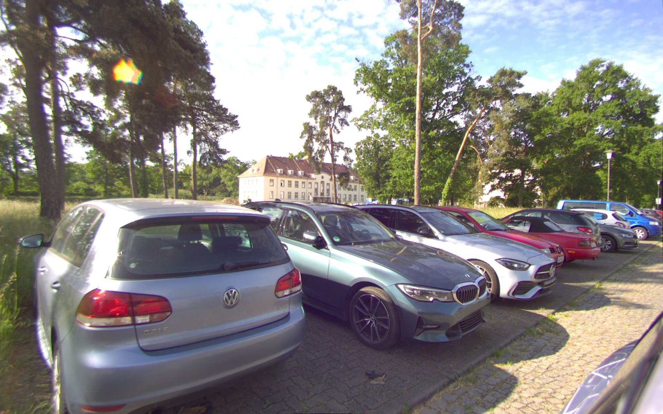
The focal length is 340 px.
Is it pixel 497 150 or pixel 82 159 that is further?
pixel 497 150

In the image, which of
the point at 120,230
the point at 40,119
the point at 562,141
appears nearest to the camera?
the point at 120,230

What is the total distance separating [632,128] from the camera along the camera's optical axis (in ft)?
189

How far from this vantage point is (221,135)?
49.4m

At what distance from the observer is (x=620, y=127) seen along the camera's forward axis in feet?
177

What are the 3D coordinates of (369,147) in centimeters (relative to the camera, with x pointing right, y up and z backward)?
(976, 1225, -7905)

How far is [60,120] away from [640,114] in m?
80.5

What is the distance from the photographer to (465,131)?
1918 inches

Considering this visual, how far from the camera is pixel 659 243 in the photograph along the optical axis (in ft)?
50.2

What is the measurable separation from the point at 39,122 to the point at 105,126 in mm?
1602

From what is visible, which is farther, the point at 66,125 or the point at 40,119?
the point at 40,119

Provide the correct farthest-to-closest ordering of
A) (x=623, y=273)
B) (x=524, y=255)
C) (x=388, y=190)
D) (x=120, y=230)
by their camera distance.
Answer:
(x=388, y=190) → (x=623, y=273) → (x=524, y=255) → (x=120, y=230)

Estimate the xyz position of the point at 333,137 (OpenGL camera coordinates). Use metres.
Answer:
(1.04, 11.13, -60.64)

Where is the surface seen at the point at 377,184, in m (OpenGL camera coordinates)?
(11.68, 4.06, -79.20)

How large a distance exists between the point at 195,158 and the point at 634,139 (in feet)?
244

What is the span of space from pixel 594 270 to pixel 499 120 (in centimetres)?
4173

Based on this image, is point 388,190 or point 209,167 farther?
point 388,190

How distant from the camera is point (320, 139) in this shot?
59521 millimetres

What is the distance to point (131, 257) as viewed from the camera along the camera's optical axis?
13.2 feet

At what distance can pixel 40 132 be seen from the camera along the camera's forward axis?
31.7ft

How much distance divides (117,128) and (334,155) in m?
56.5

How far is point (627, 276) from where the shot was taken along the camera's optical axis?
775cm

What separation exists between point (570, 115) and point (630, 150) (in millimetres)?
10504
